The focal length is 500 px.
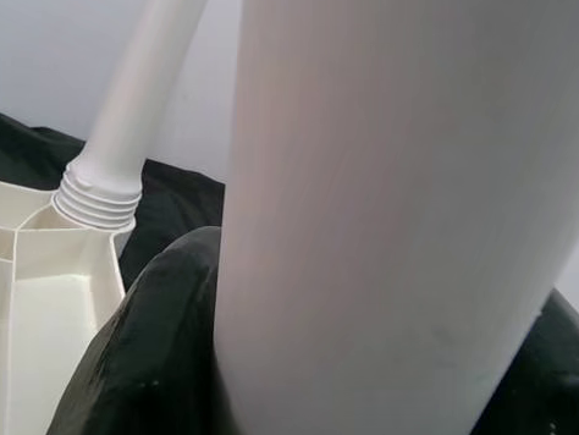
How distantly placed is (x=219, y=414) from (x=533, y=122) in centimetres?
5.1

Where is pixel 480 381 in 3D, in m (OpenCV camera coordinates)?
(0.022, 0.019, 0.059)

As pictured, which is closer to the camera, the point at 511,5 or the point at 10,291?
the point at 511,5

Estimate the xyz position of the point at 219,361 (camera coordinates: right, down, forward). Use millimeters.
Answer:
(-9, 18, 62)

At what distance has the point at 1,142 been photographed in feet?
1.728

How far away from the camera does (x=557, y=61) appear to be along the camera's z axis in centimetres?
4.9

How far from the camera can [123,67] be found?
1.228 ft

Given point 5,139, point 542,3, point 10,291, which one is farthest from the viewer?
point 5,139

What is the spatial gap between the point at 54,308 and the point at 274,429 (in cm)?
33.1

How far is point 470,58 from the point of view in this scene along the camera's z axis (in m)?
0.049

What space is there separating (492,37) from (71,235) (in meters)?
0.372

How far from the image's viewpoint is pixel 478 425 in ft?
0.208

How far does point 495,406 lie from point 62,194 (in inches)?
15.40

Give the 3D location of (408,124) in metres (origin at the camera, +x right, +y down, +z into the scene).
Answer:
(0.013, -0.010, 0.052)

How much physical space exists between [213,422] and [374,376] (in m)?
0.023

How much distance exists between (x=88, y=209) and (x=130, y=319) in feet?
1.164

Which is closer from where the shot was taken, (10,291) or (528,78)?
(528,78)

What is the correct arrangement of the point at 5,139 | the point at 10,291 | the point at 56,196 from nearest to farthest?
the point at 10,291, the point at 56,196, the point at 5,139

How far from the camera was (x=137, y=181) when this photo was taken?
41.7 cm

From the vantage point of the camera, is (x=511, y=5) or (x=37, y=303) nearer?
(x=511, y=5)

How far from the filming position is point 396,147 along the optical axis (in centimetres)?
5.4

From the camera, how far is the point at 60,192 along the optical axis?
39.2cm

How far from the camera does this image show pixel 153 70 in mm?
371
